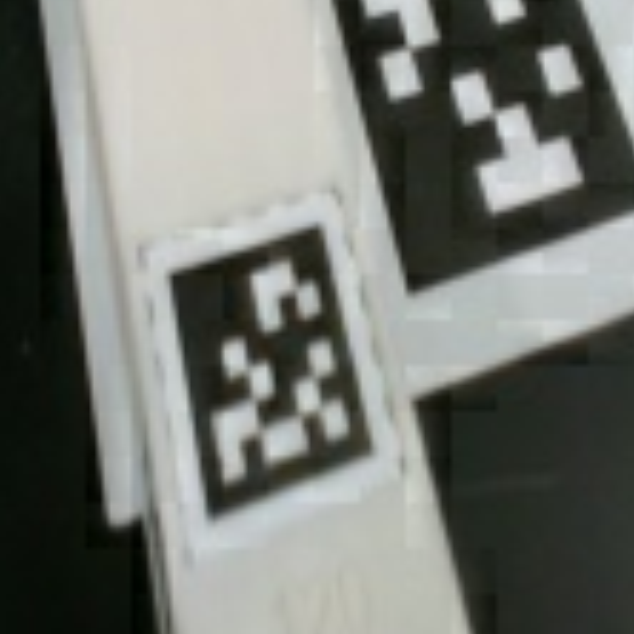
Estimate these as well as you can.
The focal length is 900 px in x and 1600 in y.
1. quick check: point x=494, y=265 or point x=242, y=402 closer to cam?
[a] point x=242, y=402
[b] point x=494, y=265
a
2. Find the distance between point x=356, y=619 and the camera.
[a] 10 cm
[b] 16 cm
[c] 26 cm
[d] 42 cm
a
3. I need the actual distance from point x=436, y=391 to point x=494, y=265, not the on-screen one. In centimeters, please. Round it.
2 cm
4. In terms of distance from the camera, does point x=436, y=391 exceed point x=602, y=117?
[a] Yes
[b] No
b
